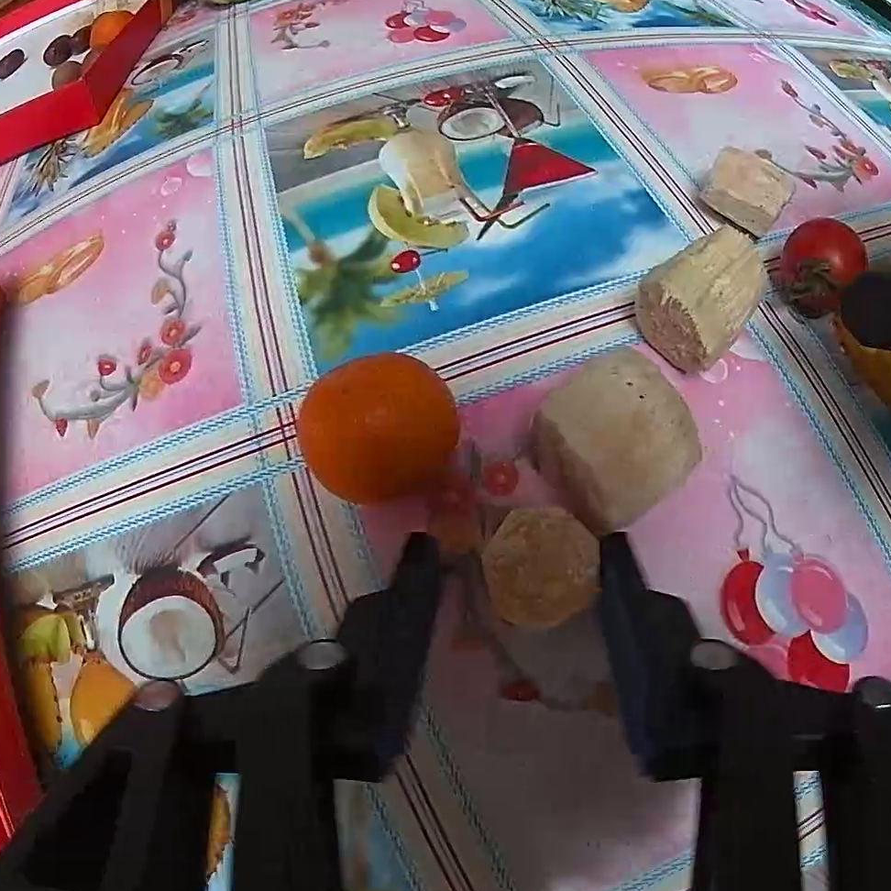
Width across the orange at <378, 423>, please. Around 34 mm across.
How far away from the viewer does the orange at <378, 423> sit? It's 111 mm away.
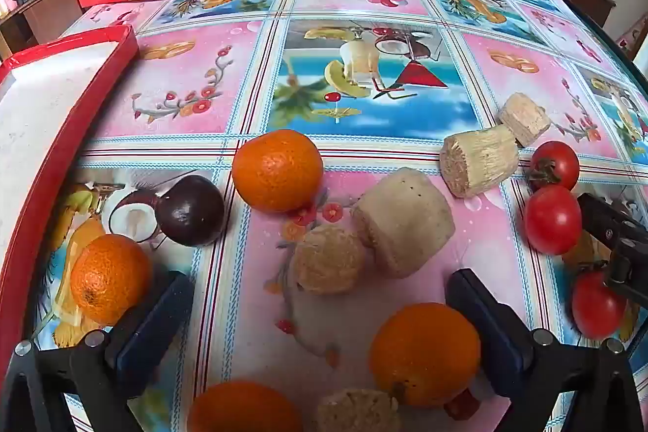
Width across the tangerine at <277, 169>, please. Around 34 mm across.
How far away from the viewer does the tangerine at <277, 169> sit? It's 108 mm away.
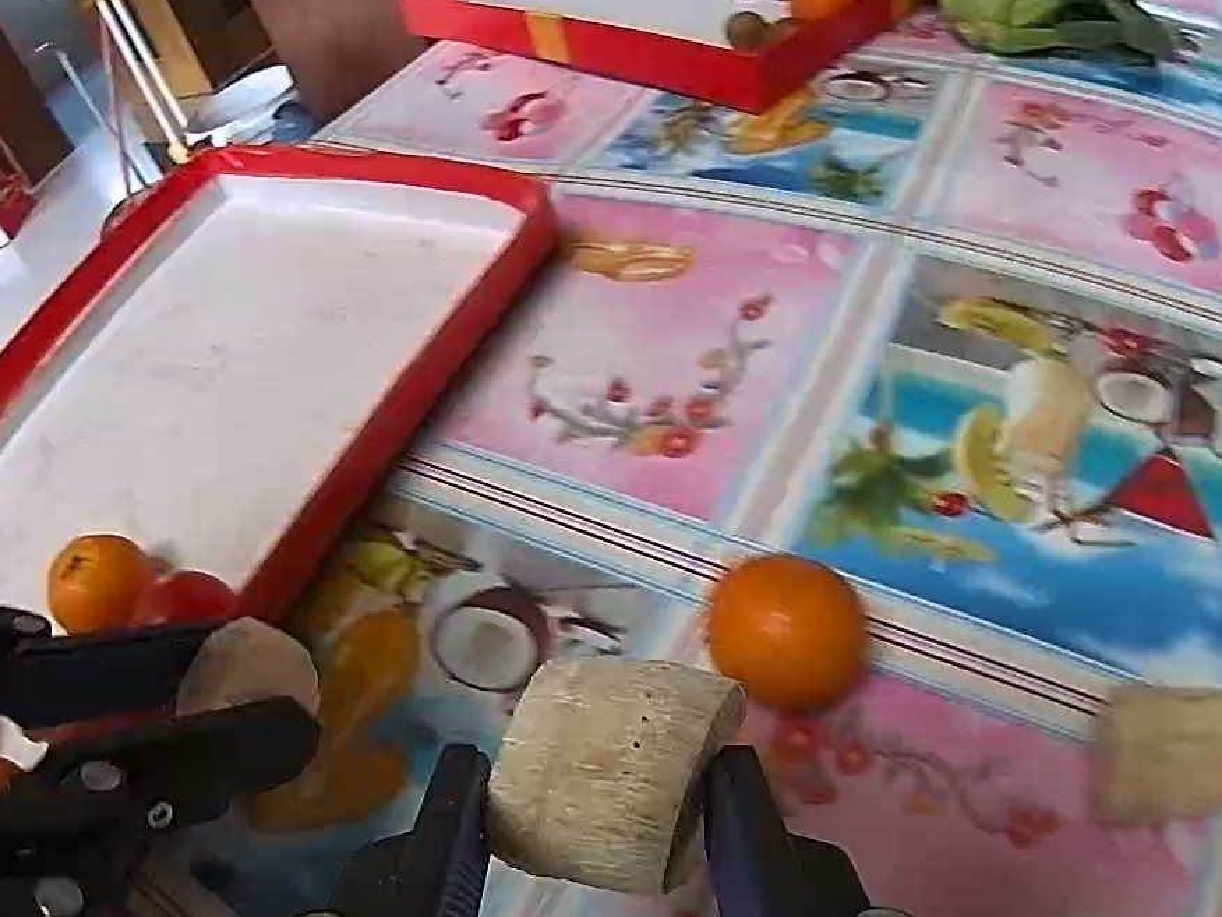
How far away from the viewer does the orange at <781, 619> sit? It's 171 mm away.
